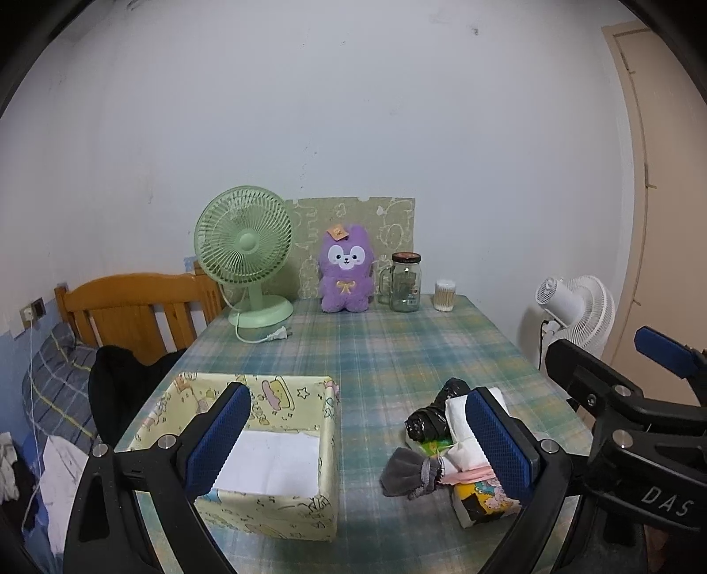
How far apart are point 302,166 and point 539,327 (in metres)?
0.97

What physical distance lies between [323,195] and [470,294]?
52.3cm

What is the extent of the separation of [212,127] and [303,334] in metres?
0.63

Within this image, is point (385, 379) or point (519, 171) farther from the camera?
point (519, 171)

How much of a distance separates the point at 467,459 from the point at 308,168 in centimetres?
69.9

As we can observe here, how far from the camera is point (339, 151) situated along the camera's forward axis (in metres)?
0.62

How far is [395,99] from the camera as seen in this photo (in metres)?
0.56

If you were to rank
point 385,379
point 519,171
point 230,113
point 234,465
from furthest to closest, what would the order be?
1. point 519,171
2. point 230,113
3. point 385,379
4. point 234,465

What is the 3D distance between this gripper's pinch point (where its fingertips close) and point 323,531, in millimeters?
163

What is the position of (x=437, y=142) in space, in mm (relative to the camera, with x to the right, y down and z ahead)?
(220, -453, 618)

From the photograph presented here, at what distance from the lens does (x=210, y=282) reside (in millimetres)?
690

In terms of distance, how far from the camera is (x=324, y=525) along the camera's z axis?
0.17m

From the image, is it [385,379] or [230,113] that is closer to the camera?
[385,379]

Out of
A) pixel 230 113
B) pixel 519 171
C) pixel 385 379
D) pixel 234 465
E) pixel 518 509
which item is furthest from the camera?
pixel 519 171

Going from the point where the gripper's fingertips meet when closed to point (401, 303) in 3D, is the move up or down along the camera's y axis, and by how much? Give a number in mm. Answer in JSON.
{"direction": "up", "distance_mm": 49}

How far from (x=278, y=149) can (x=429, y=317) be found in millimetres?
583

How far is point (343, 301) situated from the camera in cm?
66.3

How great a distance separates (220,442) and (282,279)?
2.291ft

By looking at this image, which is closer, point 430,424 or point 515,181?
point 430,424

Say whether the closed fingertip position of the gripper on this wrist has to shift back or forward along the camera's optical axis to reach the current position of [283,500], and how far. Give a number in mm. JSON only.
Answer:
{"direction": "forward", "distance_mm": 20}

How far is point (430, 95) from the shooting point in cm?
56.0

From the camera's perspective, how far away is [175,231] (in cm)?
65.8

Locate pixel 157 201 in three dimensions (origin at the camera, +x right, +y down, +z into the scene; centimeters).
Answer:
(-60.4, -32.6, 61.5)

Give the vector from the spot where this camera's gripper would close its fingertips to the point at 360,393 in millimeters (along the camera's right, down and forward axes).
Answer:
(7, 94, 272)

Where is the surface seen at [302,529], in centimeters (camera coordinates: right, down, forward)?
(-4.6, 18.7, 17.1)

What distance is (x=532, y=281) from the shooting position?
791 mm

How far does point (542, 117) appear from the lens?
567 millimetres
